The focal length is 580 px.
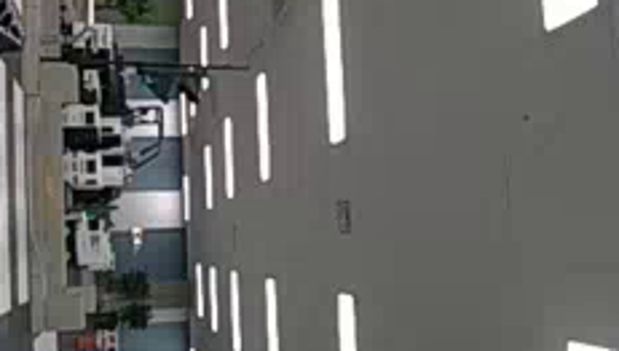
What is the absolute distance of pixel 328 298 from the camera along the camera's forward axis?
4.809 meters

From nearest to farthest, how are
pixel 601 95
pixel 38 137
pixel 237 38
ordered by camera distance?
pixel 601 95 < pixel 38 137 < pixel 237 38

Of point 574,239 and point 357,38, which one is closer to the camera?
point 574,239

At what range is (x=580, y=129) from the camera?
7.263 ft

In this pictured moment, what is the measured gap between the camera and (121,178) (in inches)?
389.11

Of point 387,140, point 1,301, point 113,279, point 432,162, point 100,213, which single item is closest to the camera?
point 432,162

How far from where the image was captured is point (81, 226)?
8.702m

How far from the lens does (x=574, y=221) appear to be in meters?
2.234

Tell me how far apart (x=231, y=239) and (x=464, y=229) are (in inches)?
249.83

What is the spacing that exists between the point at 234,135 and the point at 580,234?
664.6 centimetres

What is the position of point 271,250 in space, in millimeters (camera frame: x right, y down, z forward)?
(-438, 857, 6573)

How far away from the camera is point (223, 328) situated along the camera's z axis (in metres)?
9.492

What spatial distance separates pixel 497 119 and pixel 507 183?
293 millimetres

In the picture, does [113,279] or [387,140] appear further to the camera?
[113,279]

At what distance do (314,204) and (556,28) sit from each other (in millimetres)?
3077

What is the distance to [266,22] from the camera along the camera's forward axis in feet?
22.115

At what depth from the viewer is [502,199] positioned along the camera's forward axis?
2.642 m

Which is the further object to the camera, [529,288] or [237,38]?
[237,38]

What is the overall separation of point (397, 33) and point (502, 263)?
162.1cm

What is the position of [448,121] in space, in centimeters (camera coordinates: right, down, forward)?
(69.6, -26.6, 308.6)

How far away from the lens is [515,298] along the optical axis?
8.373 feet

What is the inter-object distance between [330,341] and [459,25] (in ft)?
9.184

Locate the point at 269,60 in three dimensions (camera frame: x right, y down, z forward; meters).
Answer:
(-0.468, -1.283, 6.619)
